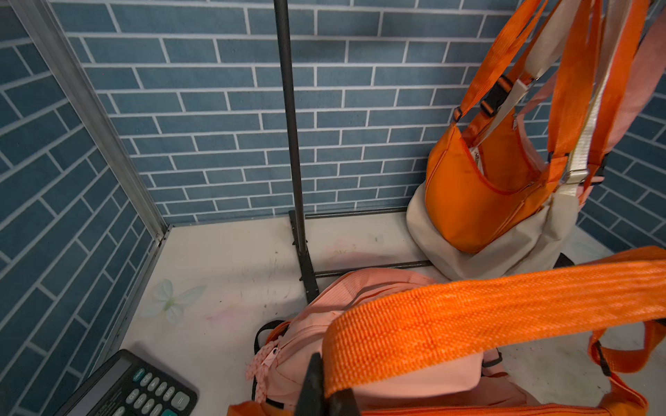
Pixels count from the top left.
Estimate how far from the lens the point at [388, 76] is. Measure in m. Return JSON. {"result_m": 0.495}
Estimate how far from the lens the point at [594, 177] is. Measure in m. Return JSON. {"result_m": 0.434}
Estimate how far from the lens the point at [347, 107] is. Measure in m. Return JSON. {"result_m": 0.517}
Estimate how far from the lens the point at [428, 96] is. Measure in m. Return JSON. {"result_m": 0.550}
Estimate how far from the lens the point at [564, 322] is. Measure in m. Return JSON. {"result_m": 0.088}
